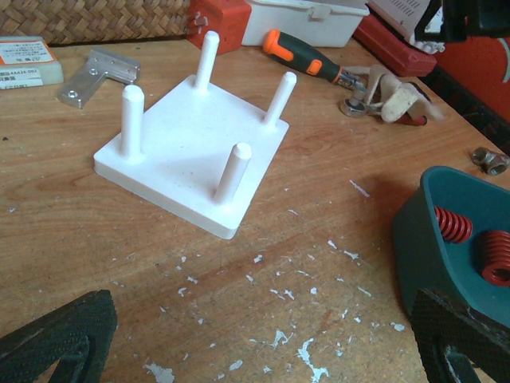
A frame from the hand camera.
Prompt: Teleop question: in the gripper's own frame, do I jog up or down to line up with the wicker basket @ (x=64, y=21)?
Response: up

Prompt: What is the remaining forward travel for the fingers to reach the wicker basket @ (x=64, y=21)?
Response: around 25.8 cm

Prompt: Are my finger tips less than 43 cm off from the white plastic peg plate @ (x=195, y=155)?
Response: yes

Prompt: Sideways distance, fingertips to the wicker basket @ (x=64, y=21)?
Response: 18.8 cm left

